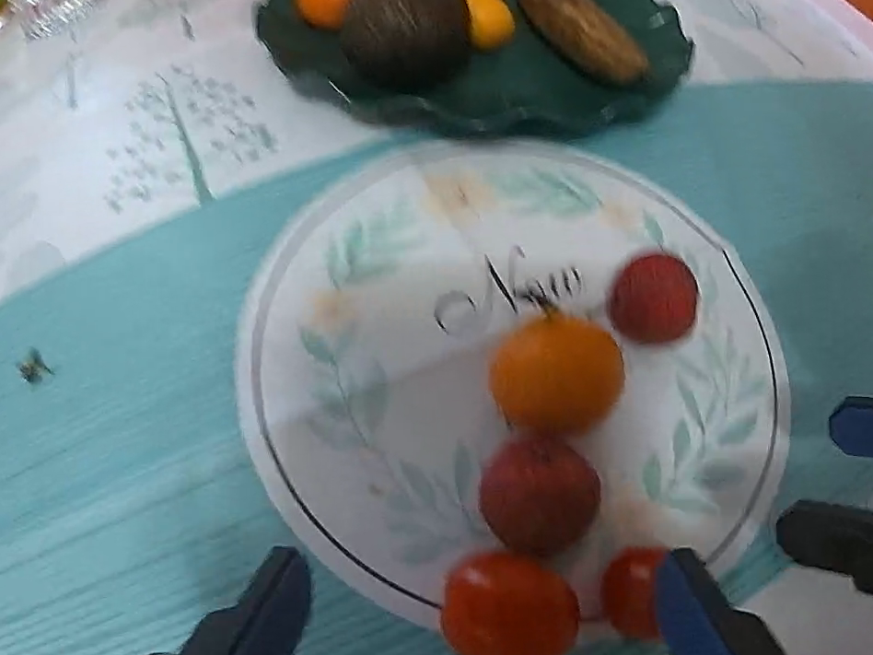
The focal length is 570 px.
Which direction would be a mistaken instruction for sliding from the round red tomato at (x=509, y=612) over to the white printed circle in this image, right or left?

right

Which direction, as seen by the camera, would carry the orange fruit at (x=555, y=372) toward the white printed circle rather than away from it: left or right?

left

